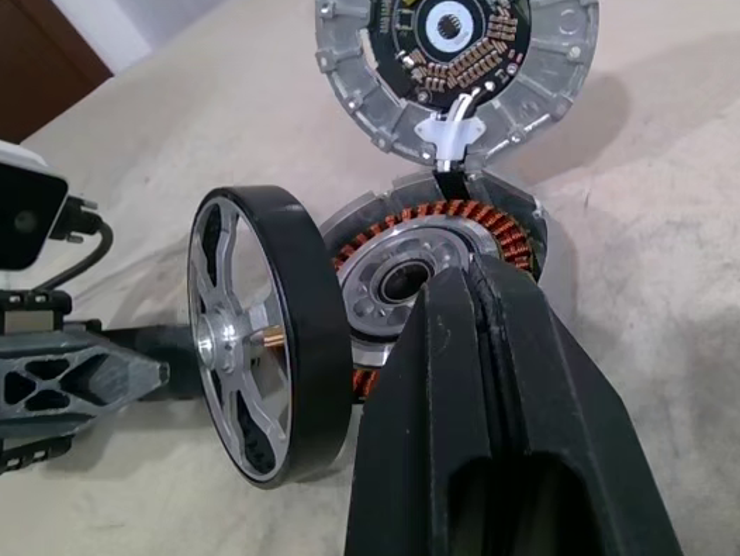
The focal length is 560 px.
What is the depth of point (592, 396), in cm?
6.6
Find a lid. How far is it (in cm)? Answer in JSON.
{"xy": [457, 13], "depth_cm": 16.6}
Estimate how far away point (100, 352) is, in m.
0.156
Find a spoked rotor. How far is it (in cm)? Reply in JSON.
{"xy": [258, 368], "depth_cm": 16.1}
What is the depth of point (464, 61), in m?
0.171
